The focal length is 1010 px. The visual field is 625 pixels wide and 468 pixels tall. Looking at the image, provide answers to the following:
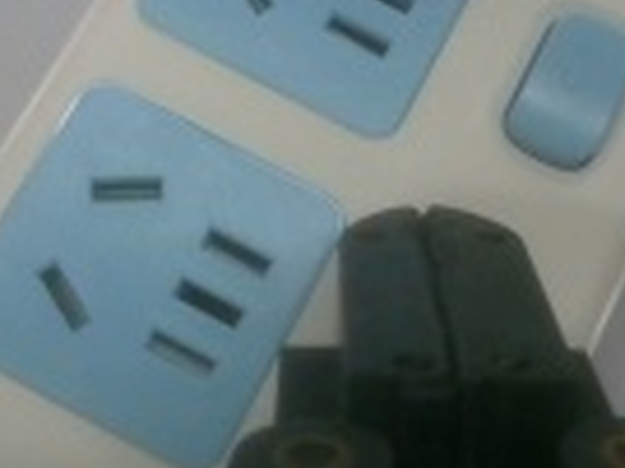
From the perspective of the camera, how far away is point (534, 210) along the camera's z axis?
11.4 cm

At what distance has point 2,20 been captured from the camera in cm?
14.6

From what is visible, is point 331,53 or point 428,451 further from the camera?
point 331,53

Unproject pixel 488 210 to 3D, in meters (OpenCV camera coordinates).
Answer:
(0.020, -0.003, 0.114)

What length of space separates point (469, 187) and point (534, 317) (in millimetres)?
34

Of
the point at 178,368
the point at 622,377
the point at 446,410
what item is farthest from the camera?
the point at 622,377

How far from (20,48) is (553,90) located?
0.250 feet

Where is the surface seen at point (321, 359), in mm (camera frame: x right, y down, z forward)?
(1, 11, 87)

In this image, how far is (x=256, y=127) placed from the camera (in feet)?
0.376

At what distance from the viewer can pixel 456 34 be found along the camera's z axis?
118 mm

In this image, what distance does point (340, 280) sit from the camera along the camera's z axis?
3.49 inches

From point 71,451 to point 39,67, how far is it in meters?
0.062

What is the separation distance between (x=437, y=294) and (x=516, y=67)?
0.043 m

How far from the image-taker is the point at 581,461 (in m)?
0.071

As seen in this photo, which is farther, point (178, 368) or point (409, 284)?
point (178, 368)

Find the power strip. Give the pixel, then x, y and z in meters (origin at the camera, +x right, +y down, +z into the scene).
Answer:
(118,206), at (-0.021, -0.003, 0.112)

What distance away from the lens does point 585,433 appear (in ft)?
0.242

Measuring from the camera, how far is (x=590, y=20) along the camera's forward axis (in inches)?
4.64
